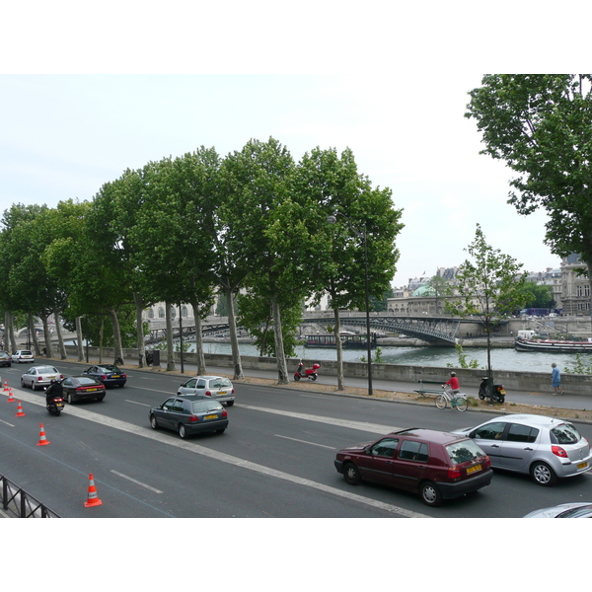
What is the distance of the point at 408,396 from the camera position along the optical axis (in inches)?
941

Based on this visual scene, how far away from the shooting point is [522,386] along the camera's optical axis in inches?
953

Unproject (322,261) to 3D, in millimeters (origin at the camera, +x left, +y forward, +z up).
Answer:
(-1370, 26219, 1783)

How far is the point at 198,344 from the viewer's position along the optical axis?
120 ft

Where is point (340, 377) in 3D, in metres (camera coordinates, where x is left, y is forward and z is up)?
(-2.42, 26.97, -4.39)

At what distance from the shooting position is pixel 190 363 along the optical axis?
152 ft

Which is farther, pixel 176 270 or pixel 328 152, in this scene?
pixel 176 270

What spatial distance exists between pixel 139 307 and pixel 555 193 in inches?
1367

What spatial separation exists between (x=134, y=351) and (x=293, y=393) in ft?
106

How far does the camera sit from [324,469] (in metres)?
12.6

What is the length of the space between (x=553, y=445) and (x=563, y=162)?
11.0m

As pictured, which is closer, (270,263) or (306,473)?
(306,473)

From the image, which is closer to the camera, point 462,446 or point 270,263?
point 462,446

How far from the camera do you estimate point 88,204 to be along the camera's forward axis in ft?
160

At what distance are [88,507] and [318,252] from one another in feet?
58.6

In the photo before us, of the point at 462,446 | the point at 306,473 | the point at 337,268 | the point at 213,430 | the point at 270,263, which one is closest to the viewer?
the point at 462,446

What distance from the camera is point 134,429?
18094mm

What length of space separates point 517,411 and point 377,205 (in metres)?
12.6

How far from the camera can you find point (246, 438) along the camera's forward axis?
1631 centimetres

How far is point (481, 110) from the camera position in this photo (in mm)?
20797

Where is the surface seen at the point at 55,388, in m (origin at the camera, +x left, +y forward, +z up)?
(10.36, 21.58, -3.98)

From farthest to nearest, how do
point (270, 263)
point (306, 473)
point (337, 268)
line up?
point (270, 263) > point (337, 268) > point (306, 473)

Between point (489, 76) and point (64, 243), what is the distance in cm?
3853
